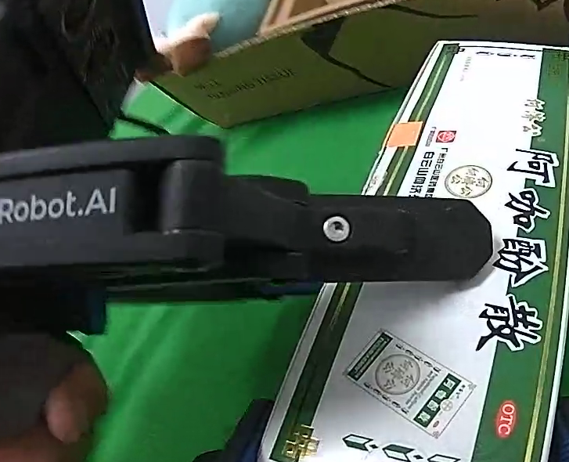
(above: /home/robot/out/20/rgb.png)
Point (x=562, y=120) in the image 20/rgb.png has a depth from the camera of 12.0 centimeters.
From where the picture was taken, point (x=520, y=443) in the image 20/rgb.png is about 7.8 centimeters away.
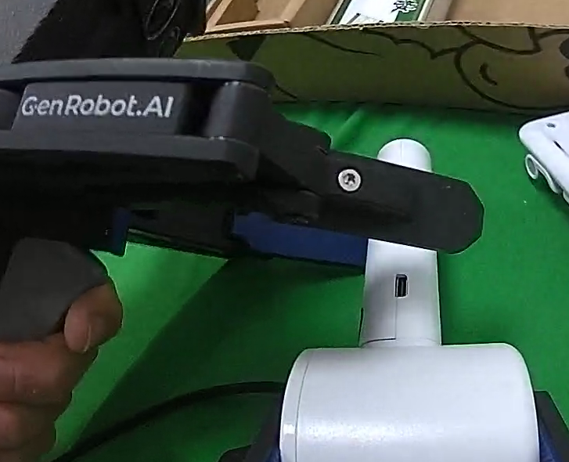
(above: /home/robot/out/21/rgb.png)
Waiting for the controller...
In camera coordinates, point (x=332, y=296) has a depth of 20.6 centimeters.
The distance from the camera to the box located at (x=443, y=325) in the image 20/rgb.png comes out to 9.6 centimeters.
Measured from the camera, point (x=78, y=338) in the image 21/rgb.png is 13.8 centimeters away.
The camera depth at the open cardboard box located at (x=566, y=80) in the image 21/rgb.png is 19.3 centimeters.
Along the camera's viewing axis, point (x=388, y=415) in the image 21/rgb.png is 10.0 centimeters out.
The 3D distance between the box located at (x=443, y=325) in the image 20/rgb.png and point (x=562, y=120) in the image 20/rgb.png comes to 7.5 centimeters.
